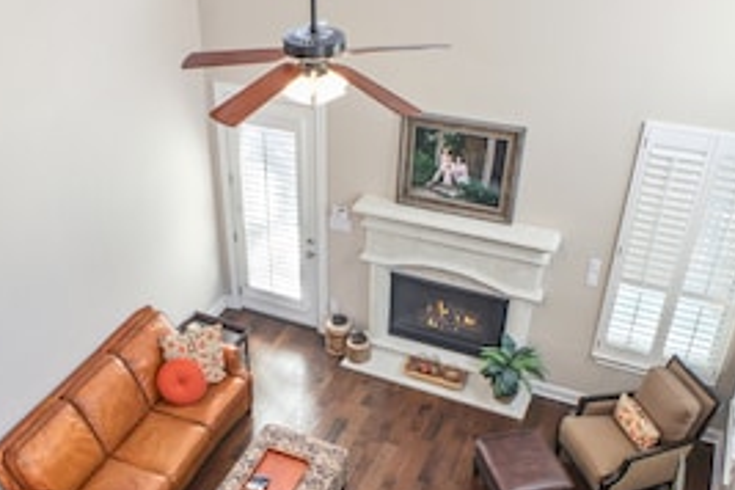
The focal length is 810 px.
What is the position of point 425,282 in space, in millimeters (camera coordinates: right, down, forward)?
(447, 322, 6951)

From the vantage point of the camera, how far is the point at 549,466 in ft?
19.2

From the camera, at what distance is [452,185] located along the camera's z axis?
6479 millimetres

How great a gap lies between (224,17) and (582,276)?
345 centimetres

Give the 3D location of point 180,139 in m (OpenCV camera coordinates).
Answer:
(-1.61, -0.89, 6.76)

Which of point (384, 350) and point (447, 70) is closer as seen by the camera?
point (447, 70)

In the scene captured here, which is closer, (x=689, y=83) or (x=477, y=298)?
(x=689, y=83)

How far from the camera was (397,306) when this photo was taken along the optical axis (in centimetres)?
720

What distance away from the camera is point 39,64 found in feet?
16.6

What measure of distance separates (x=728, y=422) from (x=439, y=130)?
10.1 feet

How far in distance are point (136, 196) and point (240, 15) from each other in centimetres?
166

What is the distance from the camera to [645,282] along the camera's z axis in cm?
623

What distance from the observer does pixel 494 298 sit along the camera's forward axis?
677 cm

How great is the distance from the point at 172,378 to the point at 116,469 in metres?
0.85

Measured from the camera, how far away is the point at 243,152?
7105 mm

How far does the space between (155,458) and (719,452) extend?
4.18 meters

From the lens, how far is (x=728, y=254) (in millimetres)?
5890

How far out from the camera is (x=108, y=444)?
579 cm

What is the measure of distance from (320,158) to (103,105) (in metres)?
1.86

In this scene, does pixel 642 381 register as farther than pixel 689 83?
Yes

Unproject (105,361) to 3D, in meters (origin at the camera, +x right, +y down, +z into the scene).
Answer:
(-2.02, 0.90, 5.97)
